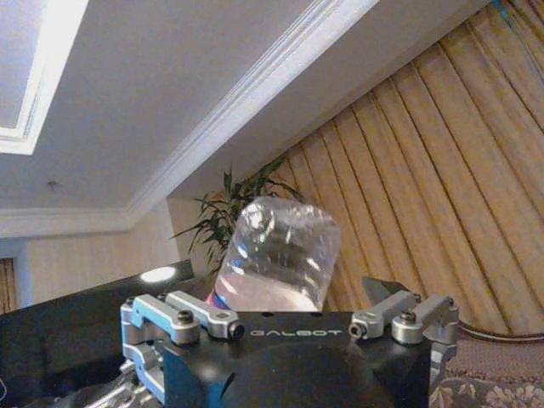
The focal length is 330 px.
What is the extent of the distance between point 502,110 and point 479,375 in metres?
1.389

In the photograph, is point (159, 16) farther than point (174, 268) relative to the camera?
No

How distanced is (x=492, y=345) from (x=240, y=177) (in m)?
2.198

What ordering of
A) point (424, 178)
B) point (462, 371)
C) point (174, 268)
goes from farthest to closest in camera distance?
point (174, 268)
point (424, 178)
point (462, 371)

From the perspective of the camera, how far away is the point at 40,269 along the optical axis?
2734 millimetres

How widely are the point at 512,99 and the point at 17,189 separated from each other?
331.6cm

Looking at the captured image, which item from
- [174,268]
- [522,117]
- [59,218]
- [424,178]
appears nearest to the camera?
[522,117]

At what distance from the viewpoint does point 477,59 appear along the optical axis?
6.266ft

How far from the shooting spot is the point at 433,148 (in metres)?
2.086

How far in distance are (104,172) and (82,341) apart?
1.273 m

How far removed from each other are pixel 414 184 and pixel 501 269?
690 millimetres

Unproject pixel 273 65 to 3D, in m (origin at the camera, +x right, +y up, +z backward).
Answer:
(0.030, 0.829, -1.957)

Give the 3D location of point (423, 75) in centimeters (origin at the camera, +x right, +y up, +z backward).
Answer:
(100.1, 84.3, -212.4)

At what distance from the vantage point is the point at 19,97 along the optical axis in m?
1.848

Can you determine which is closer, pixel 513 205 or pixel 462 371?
pixel 462 371

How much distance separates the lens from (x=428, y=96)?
2102mm

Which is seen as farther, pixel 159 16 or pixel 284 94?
pixel 284 94

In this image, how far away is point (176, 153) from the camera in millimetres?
2686

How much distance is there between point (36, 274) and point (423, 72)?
327.6 cm

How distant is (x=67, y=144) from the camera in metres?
2.181

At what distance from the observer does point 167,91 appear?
2.012 m

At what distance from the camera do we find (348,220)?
99.32 inches

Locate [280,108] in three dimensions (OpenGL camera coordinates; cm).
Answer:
(8.1, 62.4, -212.2)
